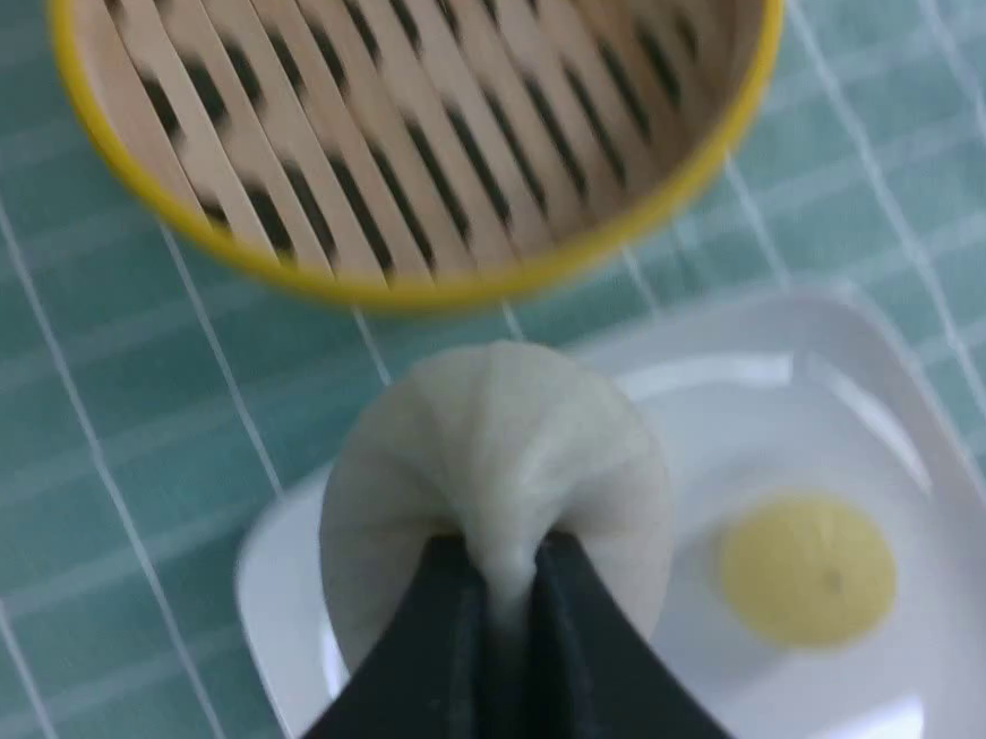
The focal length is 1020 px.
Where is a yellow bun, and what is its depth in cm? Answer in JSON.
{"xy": [808, 567], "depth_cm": 30.9}
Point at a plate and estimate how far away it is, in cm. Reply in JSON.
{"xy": [773, 384], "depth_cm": 35.2}
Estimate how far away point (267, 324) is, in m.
0.349
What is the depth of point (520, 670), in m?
0.097
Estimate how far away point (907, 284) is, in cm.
38.0
